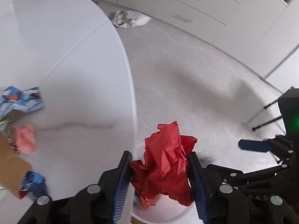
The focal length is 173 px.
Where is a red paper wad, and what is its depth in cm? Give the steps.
Position in the image: (165, 166)
Opposite edges: (131, 163), (188, 166)
Apparent size = √((188 − 131)² + (166 − 163)²) = 57 px
Physical size ≈ 3.6 cm
Depth = focal length × physical size / apparent size = 173 × 3.6 / 57 = 10.9 cm
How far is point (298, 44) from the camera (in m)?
1.256
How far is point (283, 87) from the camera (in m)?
1.778
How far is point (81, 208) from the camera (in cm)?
6.2
